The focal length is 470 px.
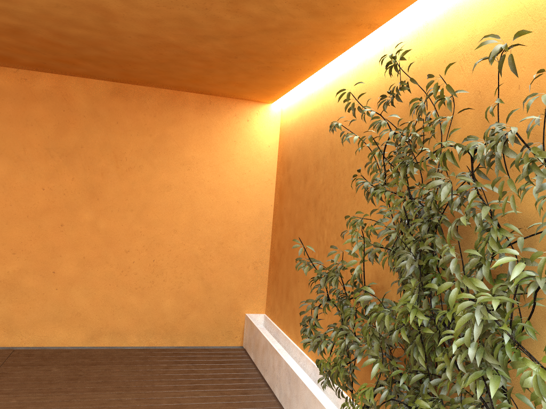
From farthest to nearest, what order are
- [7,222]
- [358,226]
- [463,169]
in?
[7,222] > [358,226] > [463,169]

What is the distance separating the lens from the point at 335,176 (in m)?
4.02

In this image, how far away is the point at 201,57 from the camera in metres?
4.14

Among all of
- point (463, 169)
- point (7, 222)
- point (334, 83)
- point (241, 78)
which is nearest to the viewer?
point (463, 169)

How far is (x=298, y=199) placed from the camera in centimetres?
495

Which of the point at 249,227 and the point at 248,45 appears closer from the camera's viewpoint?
the point at 248,45

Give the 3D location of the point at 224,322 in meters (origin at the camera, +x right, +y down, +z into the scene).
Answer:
(-0.58, 1.43, 5.73)

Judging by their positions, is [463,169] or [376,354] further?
[463,169]

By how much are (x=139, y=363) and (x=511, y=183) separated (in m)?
4.25

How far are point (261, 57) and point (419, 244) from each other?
2522 mm

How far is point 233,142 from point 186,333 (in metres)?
2.35

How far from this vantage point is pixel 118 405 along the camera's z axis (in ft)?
12.7

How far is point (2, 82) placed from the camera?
504 cm

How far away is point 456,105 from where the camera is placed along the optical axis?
8.20ft

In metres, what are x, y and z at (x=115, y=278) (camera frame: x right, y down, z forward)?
(-1.79, 0.84, 5.38)

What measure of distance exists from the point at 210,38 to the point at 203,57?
0.51 meters

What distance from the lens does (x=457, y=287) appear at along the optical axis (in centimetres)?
174

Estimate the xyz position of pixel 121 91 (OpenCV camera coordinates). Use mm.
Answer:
(-1720, -1278, 5361)

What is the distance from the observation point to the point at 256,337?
5.20m

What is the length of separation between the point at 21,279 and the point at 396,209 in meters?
4.40

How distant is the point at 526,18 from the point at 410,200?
0.94 m

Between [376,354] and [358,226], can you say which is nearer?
[376,354]

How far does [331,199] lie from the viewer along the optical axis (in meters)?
4.06
